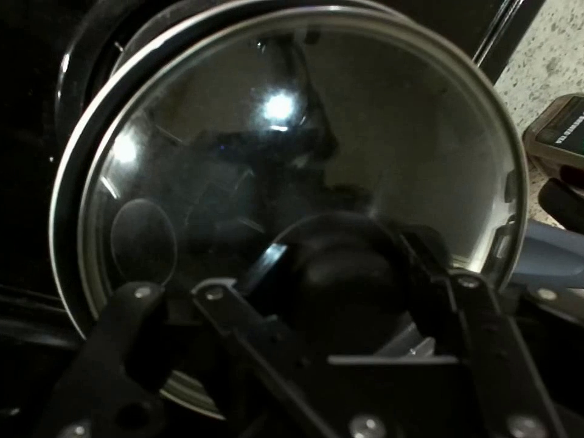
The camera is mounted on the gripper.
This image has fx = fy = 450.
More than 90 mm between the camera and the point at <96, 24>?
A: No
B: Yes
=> B: Yes
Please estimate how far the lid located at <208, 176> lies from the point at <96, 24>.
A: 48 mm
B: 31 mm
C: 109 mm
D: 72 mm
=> C: 109 mm
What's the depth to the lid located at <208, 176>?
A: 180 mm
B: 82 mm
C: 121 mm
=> A: 180 mm
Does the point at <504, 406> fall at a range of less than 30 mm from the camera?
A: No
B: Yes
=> A: No
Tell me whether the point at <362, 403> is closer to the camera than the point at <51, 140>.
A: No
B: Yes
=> B: Yes
